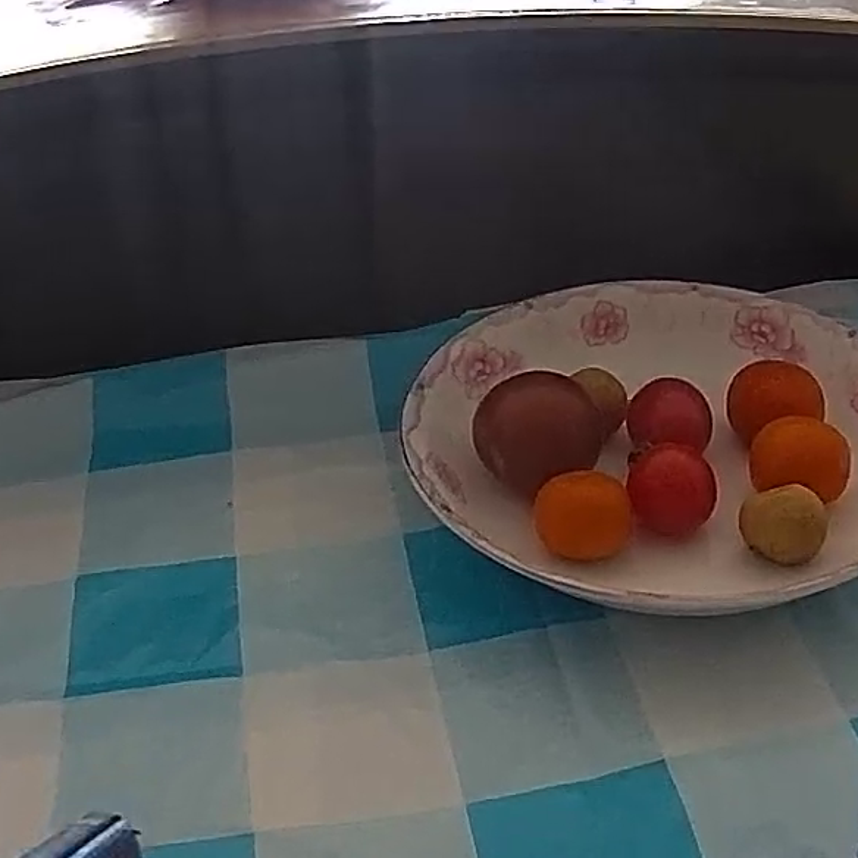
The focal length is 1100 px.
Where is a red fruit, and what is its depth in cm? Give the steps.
Location: (670, 485)
Edges: (658, 446), (687, 534)
Span in pixels = sqrt((687 - 658)^2 + (534 - 446)^2) = 93 px
Actual span ≈ 2.8 cm
Depth = focal length * actual span / span in pixels = 1100 * 2.8 / 93 = 33.1 cm
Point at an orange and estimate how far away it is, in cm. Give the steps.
Location: (808, 451)
Edges: (751, 447), (851, 465)
Span in pixels = sqrt((851 - 751)^2 + (465 - 447)^2) = 102 px
Actual span ≈ 3.3 cm
Depth = focal length * actual span / span in pixels = 1100 * 3.3 / 102 = 35.6 cm
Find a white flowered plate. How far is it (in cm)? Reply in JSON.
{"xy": [694, 332], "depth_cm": 40.7}
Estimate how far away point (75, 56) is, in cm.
33.4
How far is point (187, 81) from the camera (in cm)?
35.0
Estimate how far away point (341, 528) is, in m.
0.36
